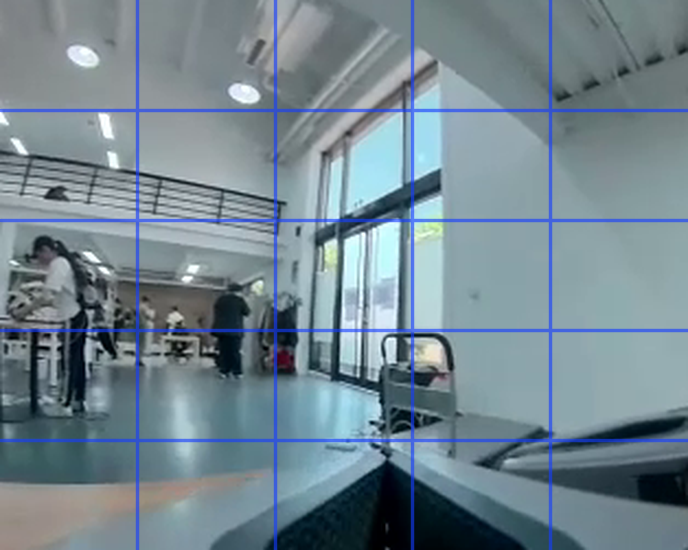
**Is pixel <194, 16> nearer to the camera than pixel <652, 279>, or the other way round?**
Pixel <652, 279>

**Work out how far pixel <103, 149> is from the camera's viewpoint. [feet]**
~19.1 feet

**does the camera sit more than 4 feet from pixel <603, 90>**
Yes

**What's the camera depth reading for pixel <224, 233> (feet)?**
~21.3 feet

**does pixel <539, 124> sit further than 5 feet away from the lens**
Yes

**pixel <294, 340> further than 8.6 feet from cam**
Yes

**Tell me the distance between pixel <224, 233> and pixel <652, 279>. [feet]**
~21.6 feet

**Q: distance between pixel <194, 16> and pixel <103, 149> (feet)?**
~10.5 feet

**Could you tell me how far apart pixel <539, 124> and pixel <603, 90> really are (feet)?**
~1.9 feet

